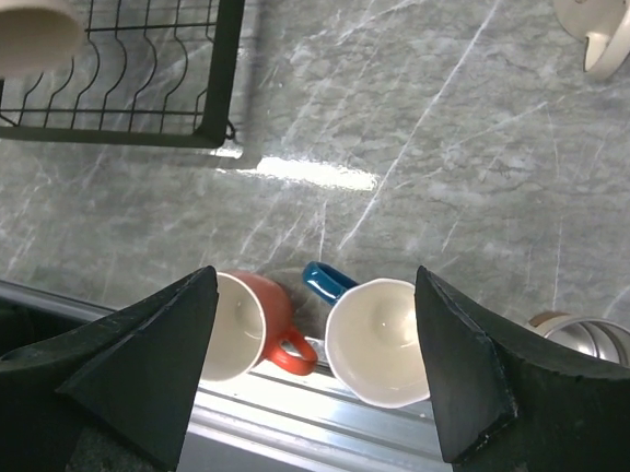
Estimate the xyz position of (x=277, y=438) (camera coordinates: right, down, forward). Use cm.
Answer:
(-3.5, 18.9, 40.5)

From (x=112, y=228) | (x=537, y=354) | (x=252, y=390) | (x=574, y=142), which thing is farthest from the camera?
(x=112, y=228)

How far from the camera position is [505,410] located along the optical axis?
7.0cm

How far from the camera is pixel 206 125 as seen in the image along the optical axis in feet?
1.23

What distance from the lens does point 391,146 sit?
39.7cm

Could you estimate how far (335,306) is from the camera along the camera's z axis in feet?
0.94

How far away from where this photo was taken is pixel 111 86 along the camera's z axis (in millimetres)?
476

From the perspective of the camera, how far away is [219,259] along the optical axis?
17.04 inches

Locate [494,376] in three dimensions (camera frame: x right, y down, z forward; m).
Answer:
(0.032, 0.025, 0.075)

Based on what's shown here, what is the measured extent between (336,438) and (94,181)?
0.37 meters

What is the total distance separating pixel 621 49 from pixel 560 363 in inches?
12.10

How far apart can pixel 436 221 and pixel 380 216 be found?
0.05m

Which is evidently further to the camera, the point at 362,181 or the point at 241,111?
the point at 241,111

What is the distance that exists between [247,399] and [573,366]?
0.39 metres

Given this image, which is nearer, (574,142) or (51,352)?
(51,352)

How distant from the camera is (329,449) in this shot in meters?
0.39

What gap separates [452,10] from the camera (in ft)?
1.28

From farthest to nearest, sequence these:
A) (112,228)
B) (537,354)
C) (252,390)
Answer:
(112,228) → (252,390) → (537,354)

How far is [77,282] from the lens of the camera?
1.552 ft

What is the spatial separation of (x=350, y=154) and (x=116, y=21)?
30.8 centimetres

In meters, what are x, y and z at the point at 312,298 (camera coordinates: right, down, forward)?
(-0.002, 0.059, 0.407)

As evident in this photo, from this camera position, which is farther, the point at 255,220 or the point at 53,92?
the point at 53,92

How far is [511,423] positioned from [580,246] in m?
0.34
